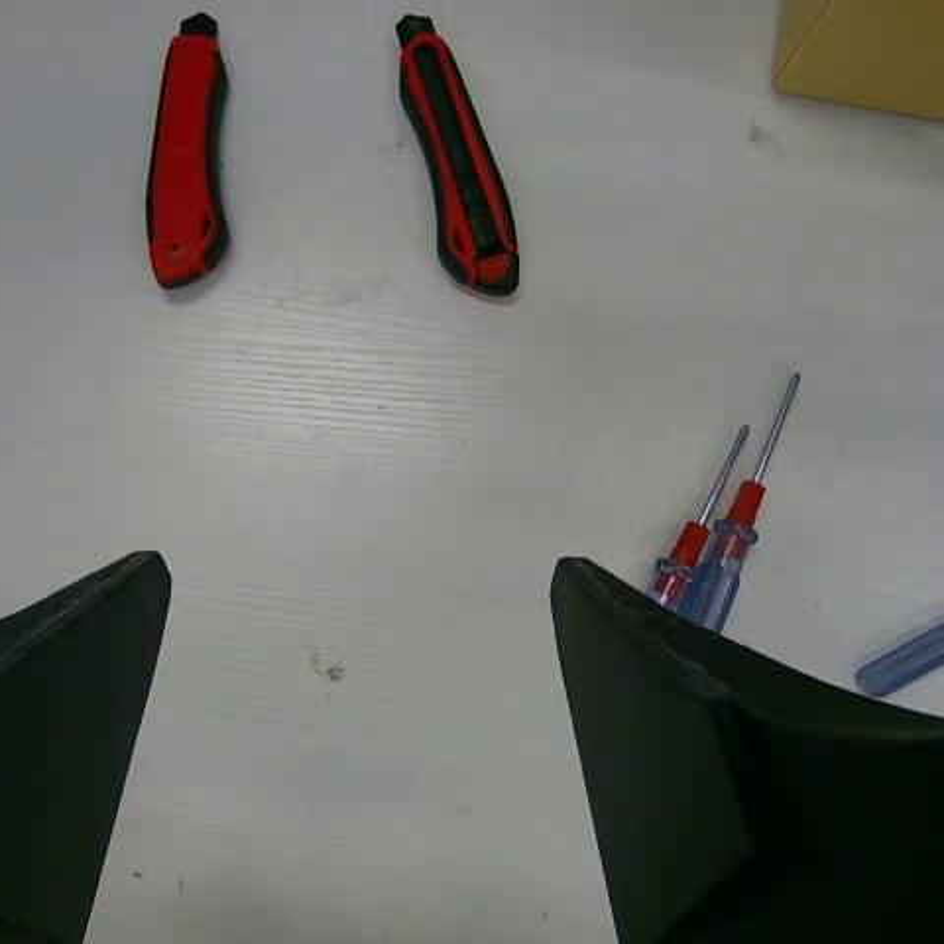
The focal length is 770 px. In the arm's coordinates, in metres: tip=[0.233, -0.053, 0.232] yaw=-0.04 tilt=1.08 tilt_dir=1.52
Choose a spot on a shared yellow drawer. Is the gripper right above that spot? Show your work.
Shared yellow drawer: at (941, 59)
Spot straight below the gripper: (367, 612)
Error right in the picture ~ 0.270 m
Error up in the picture ~ 0.256 m
Picture right, in the arm's axes = (cos(yaw), sin(yaw)) = (cos(-0.04), sin(-0.04)) = (0.999, -0.040)
Picture up, in the arm's axes = (-sin(yaw), cos(yaw)) = (0.040, 0.999)
Move = error right * picture right + error up * picture up = 0.270 * (0.999, -0.040) + 0.256 * (0.040, 0.999) = (0.280, 0.245) m
Target = tip + move = (0.233, -0.053) + (0.280, 0.245) = (0.513, 0.192) m
Distance to move = sqrt(0.280**2 + 0.245**2) = 0.372 m
Lined up (within 0.02 m)? 0.372 >= 0.02, so no
